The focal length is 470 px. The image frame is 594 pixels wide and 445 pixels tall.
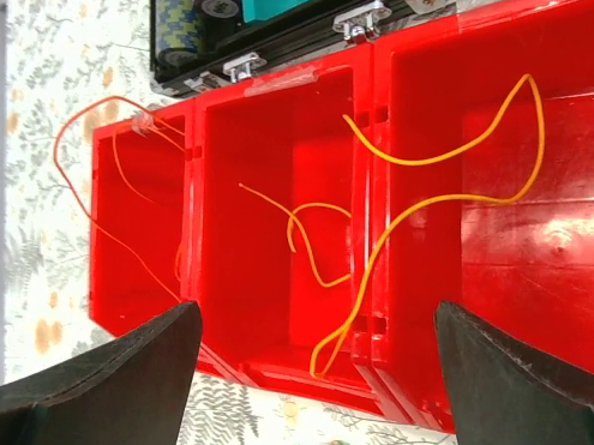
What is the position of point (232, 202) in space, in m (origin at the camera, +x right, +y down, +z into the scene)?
(-0.039, -0.012, 0.288)

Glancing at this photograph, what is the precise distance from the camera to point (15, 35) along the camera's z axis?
689 millimetres

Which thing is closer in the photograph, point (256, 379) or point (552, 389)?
point (552, 389)

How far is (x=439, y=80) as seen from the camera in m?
0.212

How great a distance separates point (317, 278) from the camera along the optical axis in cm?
31.0

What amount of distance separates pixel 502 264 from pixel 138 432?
0.196 meters

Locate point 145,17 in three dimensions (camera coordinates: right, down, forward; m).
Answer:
(-0.146, -0.198, 0.475)

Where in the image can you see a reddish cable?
(55, 146)

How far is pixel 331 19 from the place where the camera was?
281 millimetres

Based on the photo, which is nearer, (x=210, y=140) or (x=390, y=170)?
(x=390, y=170)

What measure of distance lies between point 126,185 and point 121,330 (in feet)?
0.362

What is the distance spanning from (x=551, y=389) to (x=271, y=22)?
10.91 inches

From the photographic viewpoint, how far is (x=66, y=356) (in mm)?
536

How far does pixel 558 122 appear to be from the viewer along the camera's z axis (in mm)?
224

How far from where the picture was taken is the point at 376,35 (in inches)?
10.55

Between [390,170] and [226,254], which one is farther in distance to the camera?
[226,254]

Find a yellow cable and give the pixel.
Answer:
[443,157]

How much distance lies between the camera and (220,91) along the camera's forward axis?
26.9 cm

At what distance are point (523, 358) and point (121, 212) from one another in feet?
1.073
